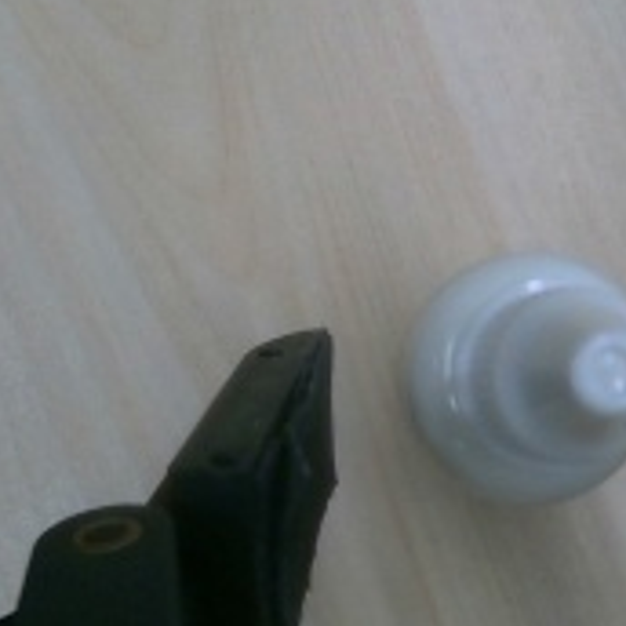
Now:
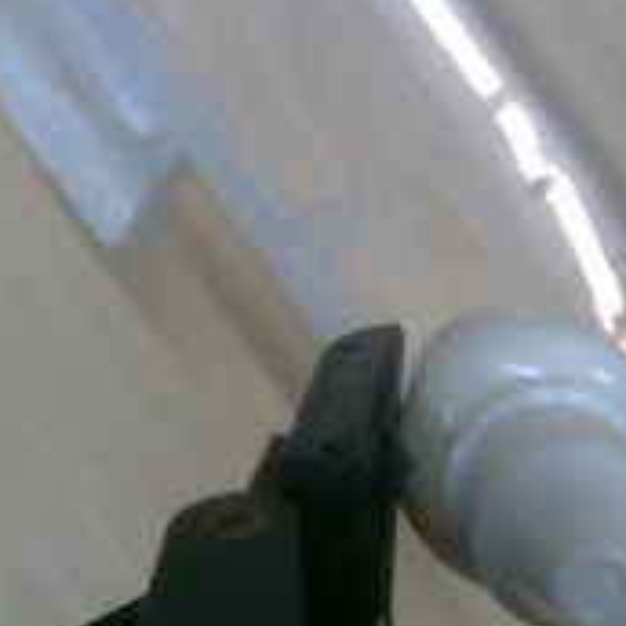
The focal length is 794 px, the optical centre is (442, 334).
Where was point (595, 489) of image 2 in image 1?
moved
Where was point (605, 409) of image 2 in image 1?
moved
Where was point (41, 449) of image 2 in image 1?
[622, 520]
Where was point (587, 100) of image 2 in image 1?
out of view
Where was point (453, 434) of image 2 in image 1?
moved
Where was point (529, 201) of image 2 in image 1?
out of view
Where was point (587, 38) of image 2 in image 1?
out of view
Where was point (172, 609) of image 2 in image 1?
on the gripper
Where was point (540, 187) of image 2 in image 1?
out of view
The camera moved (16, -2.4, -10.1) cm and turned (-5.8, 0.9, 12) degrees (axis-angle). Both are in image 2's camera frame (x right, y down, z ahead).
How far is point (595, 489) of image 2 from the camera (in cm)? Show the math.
Same point in image 1: it moved, so can't triangulate
Depth by eye ≈ 7.0 cm
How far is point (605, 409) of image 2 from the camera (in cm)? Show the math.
Same point in image 1: it moved, so can't triangulate
Depth by eye ≈ 8.0 cm
